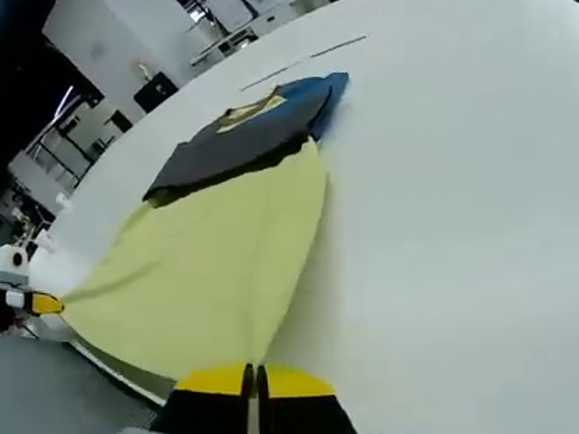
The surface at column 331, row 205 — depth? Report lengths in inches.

8.7 in.

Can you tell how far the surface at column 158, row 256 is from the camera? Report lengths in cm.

27.3 cm.

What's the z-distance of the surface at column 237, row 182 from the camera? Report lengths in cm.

28.8 cm.

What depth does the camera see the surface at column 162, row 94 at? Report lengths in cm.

244.6 cm.

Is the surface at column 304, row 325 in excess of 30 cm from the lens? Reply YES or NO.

NO.

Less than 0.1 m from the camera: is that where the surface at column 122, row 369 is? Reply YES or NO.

NO.

